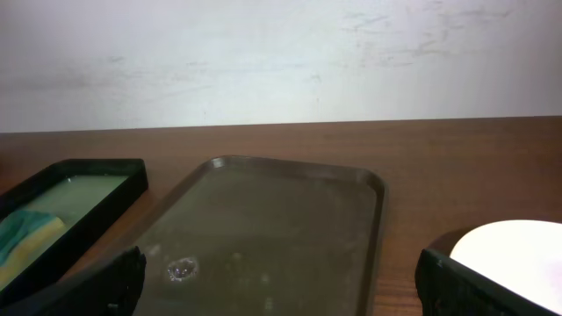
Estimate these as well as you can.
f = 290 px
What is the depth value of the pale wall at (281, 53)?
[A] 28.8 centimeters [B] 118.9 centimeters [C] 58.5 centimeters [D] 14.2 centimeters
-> [C]
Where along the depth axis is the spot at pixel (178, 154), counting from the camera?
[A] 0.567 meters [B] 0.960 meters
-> [A]
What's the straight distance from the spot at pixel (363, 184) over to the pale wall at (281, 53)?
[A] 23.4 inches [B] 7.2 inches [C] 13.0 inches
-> [C]
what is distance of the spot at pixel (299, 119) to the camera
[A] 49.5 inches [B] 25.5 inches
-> [B]
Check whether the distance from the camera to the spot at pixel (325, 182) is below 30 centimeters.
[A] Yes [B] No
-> [B]
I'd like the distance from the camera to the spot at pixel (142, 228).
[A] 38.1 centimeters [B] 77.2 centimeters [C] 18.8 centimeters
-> [A]
